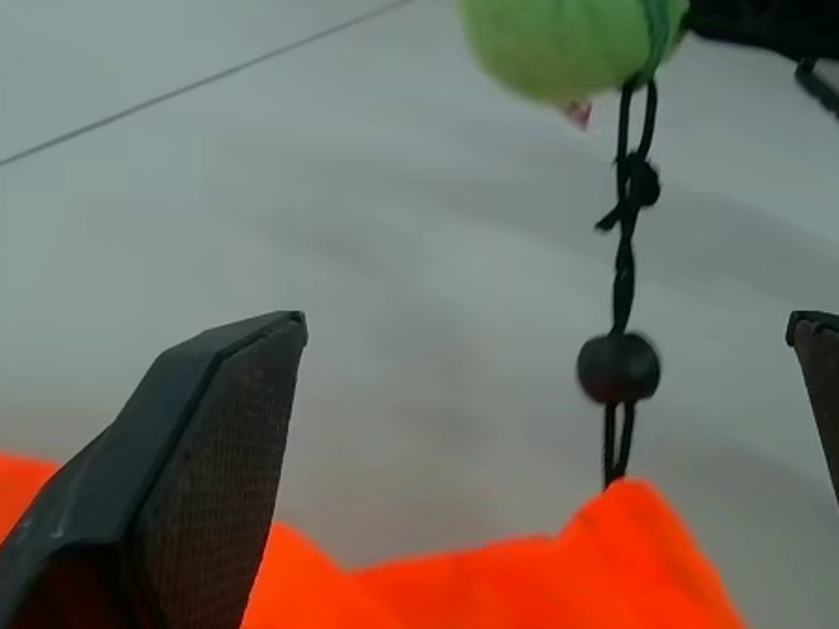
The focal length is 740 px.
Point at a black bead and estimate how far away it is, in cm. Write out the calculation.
Pixel: (616, 363)
Edges: (577, 369), (659, 369)
Size in the image = 659 − 577 = 82 px
Physical size ≈ 1.6 cm
Depth = focal length × physical size / size in the image = 740 × 1.6 / 82 = 14.4 cm
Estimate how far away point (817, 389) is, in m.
0.10
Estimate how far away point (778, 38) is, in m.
0.19
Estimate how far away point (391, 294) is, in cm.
24.3
